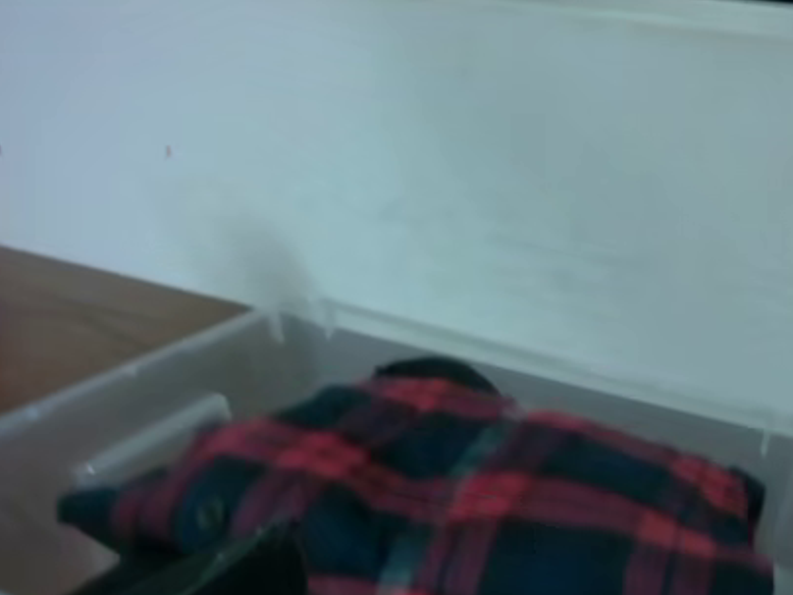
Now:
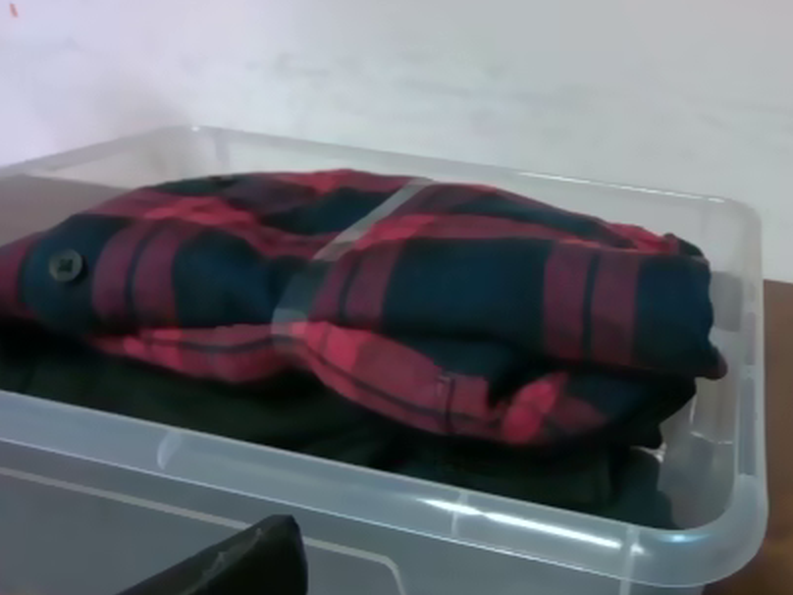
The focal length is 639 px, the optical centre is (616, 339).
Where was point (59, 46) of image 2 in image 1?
[200, 182]
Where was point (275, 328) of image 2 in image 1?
[380, 591]
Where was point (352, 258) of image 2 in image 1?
[452, 530]
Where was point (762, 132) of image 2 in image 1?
out of view
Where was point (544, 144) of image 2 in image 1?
[617, 302]
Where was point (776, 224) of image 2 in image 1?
out of view
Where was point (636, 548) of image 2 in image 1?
out of view
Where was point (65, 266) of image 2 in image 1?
[211, 512]
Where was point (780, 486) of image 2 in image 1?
out of view
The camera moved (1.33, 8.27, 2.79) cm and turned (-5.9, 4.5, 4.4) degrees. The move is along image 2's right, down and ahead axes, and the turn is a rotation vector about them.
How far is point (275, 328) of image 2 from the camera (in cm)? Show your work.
Same point in image 1: (380, 591)
Lens distortion: small
Corrected for the turn = (380, 591) rotated by (5.9, -4.5, -4.4) degrees = (349, 543)
Disparity in y = 543 − 328 = 215 px
Pixels from centre = 543 − 339 = 204 px
Depth = (focal length × move down − pixels from centre × move ahead) ÷ disparity = (639 × 8.27 − 204 × 2.79) ÷ 215 = (5284.53 − 569.16) ÷ 215 = 4715.37 ÷ 215 = 21.9 cm
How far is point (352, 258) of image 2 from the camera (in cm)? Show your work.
Same point in image 1: (452, 530)
Lens distortion: small
Corrected for the turn = (452, 530) rotated by (5.9, -4.5, -4.4) degrees = (415, 477)
Disparity in y = 477 − 258 = 219 px
Pixels from centre = 477 − 339 = 138 px
Depth = (focal length × move down − pixels from centre × move ahead) ÷ disparity = (639 × 8.27 − 138 × 2.79) ÷ 219 = (5284.53 − 385.02) ÷ 219 = 4899.51 ÷ 219 = 22.4 cm
